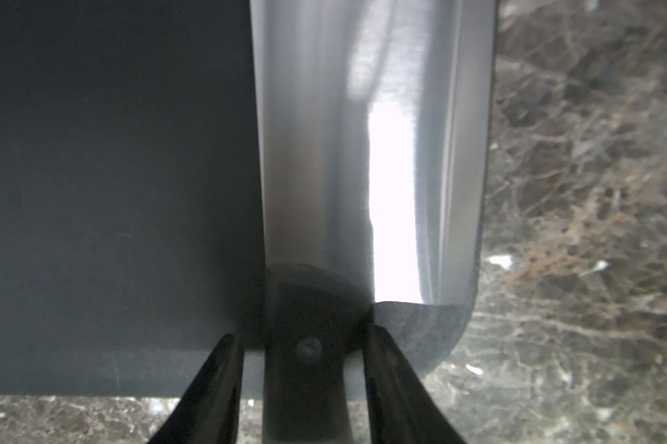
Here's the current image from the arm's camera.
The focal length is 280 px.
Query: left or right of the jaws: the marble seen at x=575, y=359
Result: Right, judging by the image.
